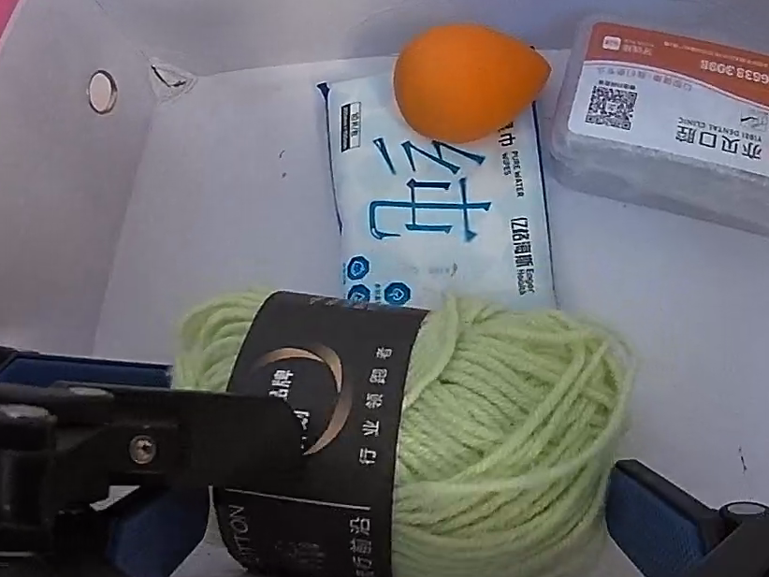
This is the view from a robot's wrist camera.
- The orange ball at pixel (x=461, y=82) less wide than 2 centimeters? Write 1 for yes and 0 for no.
- 0
